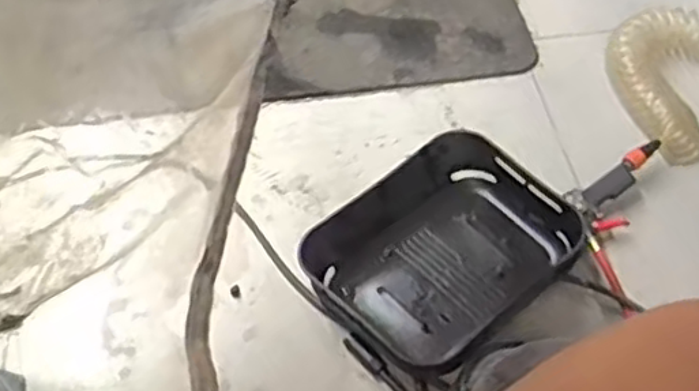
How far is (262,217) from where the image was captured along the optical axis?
1157 mm

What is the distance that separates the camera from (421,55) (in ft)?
4.387

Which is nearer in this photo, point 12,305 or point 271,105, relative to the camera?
point 12,305

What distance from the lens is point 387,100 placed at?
1311 millimetres

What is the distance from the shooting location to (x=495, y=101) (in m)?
1.299

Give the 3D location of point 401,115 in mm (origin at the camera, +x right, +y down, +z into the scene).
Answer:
(84, -131, 1288)

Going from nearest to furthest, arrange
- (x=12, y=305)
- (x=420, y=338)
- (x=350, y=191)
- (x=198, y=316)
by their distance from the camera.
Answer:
(x=12, y=305) < (x=198, y=316) < (x=420, y=338) < (x=350, y=191)

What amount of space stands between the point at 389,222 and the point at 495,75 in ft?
1.298

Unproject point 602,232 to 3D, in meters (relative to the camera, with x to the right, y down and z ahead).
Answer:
(0.362, 0.053, 1.132)

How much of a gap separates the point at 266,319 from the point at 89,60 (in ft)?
1.762

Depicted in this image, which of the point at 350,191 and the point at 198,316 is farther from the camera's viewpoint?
the point at 350,191

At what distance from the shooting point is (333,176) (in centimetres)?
118.8

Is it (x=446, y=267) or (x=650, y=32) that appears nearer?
(x=446, y=267)

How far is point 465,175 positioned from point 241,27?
0.482 meters

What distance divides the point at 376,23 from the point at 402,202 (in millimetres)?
439

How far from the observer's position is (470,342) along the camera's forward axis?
3.147ft

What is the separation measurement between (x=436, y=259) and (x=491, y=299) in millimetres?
95

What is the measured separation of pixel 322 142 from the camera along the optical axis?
4.118 feet

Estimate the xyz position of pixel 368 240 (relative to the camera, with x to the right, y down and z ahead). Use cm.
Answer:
(2.6, 6.2, 109.4)

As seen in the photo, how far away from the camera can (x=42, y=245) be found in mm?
521

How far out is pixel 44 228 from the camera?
1.697 feet

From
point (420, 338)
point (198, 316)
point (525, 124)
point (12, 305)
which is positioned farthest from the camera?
point (525, 124)

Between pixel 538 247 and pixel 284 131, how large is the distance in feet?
1.452
